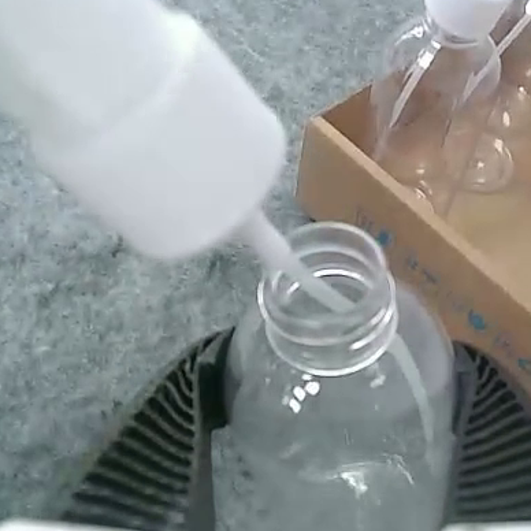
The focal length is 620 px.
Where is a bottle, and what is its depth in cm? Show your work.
Location: (340, 396)
Edges: (226, 388), (452, 388)
Apparent span = 452 - 226 = 226 px
True span: about 4.0 cm
Depth = focal length * true span / apparent span = 620 * 4.0 / 226 = 11.0 cm
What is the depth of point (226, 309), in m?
0.237
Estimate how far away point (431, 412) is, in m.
0.106
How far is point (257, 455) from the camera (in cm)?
11.0
